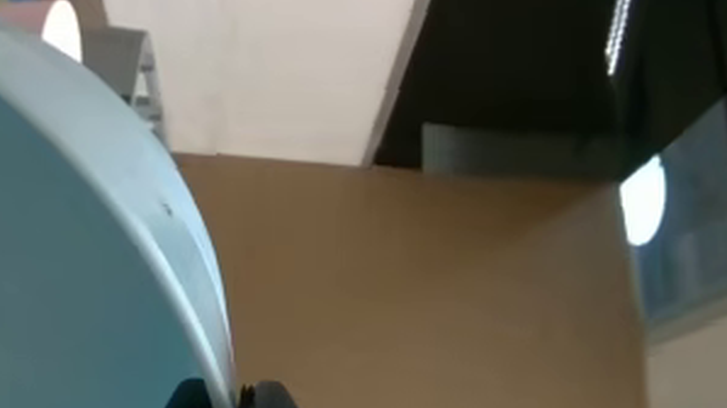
The spot at [528, 210] has a depth from the camera of 1.3 m.
When the spot at [375, 1] and the spot at [74, 363] are compared by distance to the camera, the closer is the spot at [74, 363].
The spot at [601, 13] is at a depth of 1.3 m.
The camera's distance to the spot at [438, 137] comes out to 1.4 m.
The direct distance between the spot at [601, 13] and the spot at [438, 137] works out to 0.3 m.
